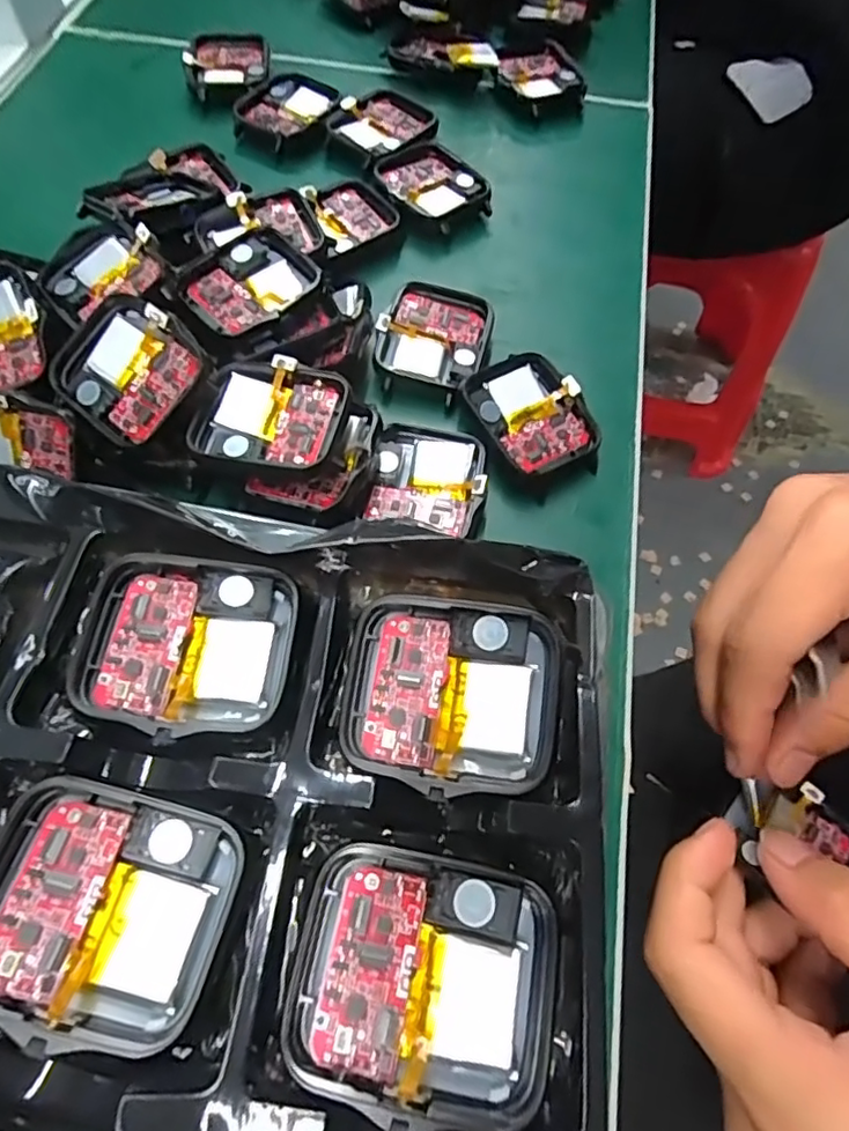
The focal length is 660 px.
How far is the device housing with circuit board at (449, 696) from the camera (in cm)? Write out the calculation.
Endpoints: (341, 696), (558, 696)
True size: about 4.4 cm
Size in the image = 558 - 341 = 217 px
Depth = focal length * true size / size in the image = 660 * 4.4 / 217 = 13.4 cm
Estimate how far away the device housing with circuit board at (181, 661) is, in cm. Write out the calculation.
Endpoints: (71, 651), (291, 651)
True size: about 4.6 cm
Size in the image = 291 - 71 = 220 px
Depth = focal length * true size / size in the image = 660 * 4.6 / 220 = 13.8 cm
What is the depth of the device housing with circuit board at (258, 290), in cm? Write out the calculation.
Endpoints: (197, 318), (296, 250)
True size: about 4.0 cm
Size in the image = sqrt((296 - 197)^2 + (318 - 250)^2) = 120 px
Depth = focal length * true size / size in the image = 660 * 4.0 / 120 = 22.0 cm
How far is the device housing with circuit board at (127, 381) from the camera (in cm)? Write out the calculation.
Endpoints: (172, 315), (85, 420)
True size: about 4.0 cm
Size in the image = sqrt((172 - 85)^2 + (420 - 315)^2) = 136 px
Depth = focal length * true size / size in the image = 660 * 4.0 / 136 = 19.4 cm
